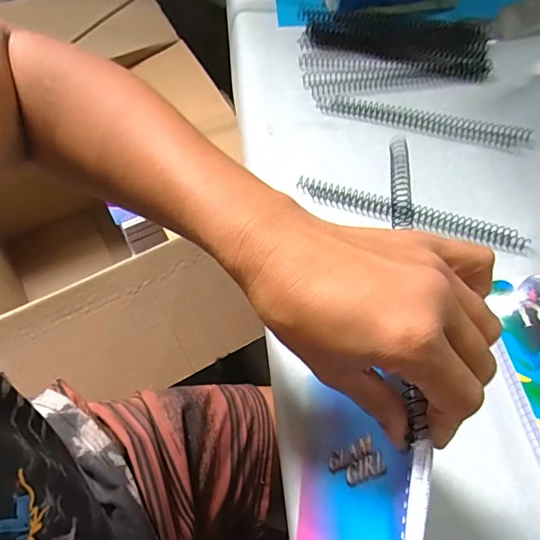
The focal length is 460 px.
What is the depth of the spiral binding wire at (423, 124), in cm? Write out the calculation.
Opposite edges: (316, 104), (531, 142)
Real span ≈ 23.2 cm
Span in pixels = √((531 − 316)² + (142 − 104)²) = 218 px
Depth = focal length × real span / span in pixels = 460 × 23.2 / 218 = 49.0 cm
